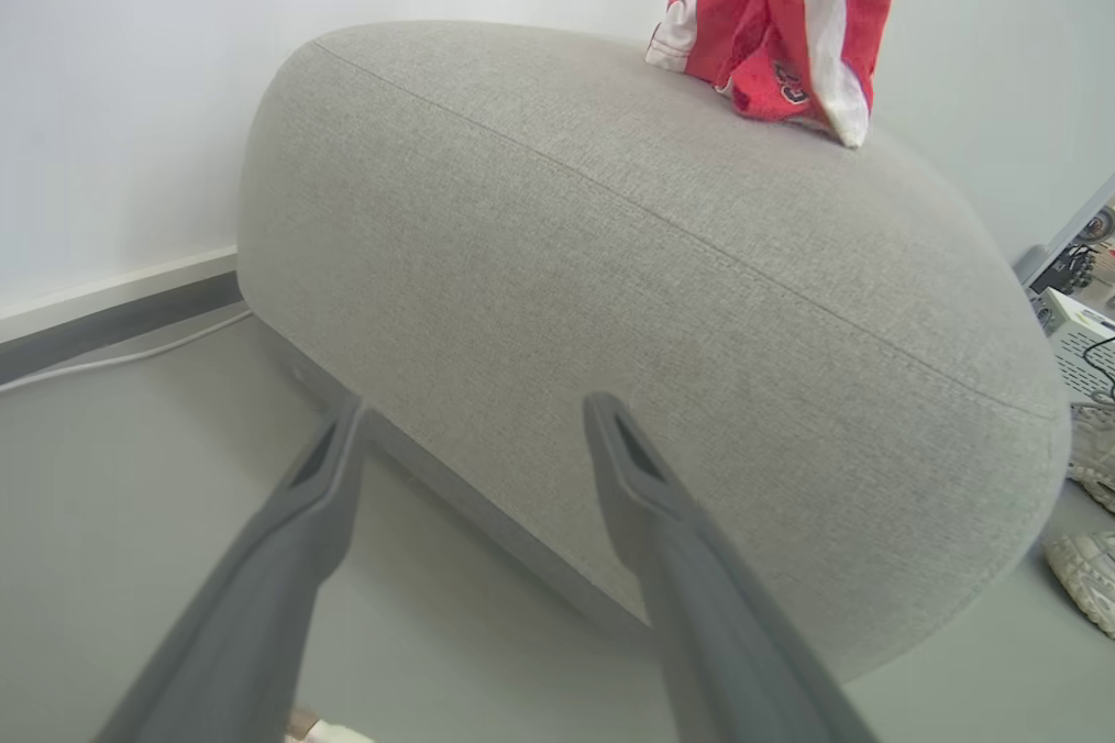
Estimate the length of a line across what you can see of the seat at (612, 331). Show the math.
True size: about 52.3 cm
Edges: (241, 195), (1057, 495)
Size in pixels = sqrt((1057 - 241)^2 + (495 - 195)^2) = 869 px
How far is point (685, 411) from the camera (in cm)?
27.1
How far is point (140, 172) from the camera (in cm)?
48.5
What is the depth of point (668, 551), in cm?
7.1
